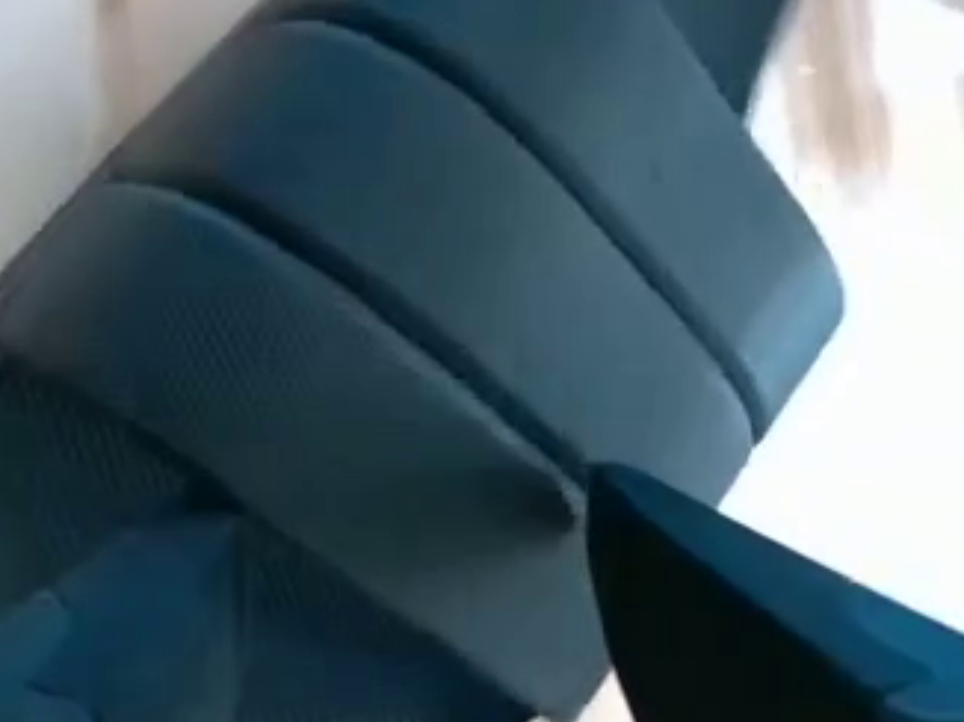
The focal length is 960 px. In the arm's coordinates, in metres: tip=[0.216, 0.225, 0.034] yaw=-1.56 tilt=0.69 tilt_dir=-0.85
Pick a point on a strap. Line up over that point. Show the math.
Strap: pixel (563, 605)
Where the gripper would land: (438, 506)
Gap right in the image ≈ 0.011 m
Gap up in the image ≈ -0.011 m
Image right, in the arm's axes = (cos(yaw), sin(yaw)) = (cos(-1.56), sin(-1.56)) = (0.011, -1.000)
Image up, in the arm's axes = (-sin(yaw), cos(yaw)) = (1.000, 0.011)
Move = gap right × image right + gap up × image up = 0.011 × (0.011, -1.000) + (-0.011) × (1.000, 0.011) = (-0.011, -0.011) m
Goal = tip + move = (0.216, 0.225) + (-0.011, -0.011) = (0.205, 0.214) m
Distance to move = √((-0.011)² + (-0.011)²) = 0.016 m
Lined up before moving (within 0.02 m)? 0.016 < 0.02, so yes
